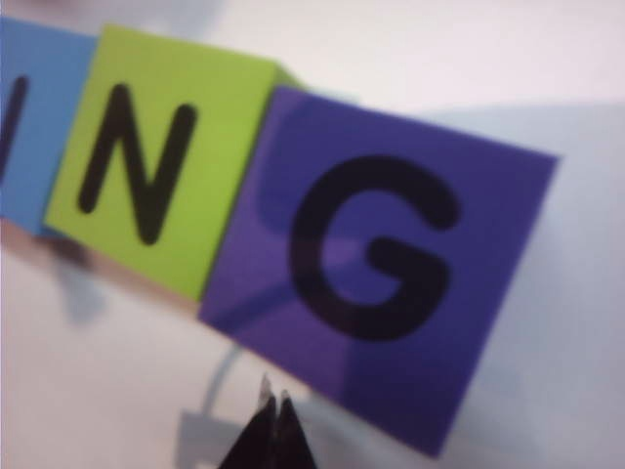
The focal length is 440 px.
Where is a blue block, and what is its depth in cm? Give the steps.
Position in the image: (46, 61)
Opposite edges: (5, 217), (49, 28)
Size in pixels = √((49 - 5)² + (217 - 28)²) = 194 px
Real size ≈ 5.0 cm
Distance = focal length · real size / size in pixels = 440 · 5.0 / 194 = 11.3 cm
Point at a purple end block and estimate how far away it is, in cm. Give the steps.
Position in the image: (376, 236)
Opposite edges: (318, 390), (417, 122)
Size in pixels = √((417 - 318)² + (390 - 122)²) = 286 px
Real size ≈ 4.9 cm
Distance = focal length · real size / size in pixels = 440 · 4.9 / 286 = 7.5 cm
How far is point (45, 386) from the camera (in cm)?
17.8
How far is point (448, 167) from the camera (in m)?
0.071
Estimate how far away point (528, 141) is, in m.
0.113
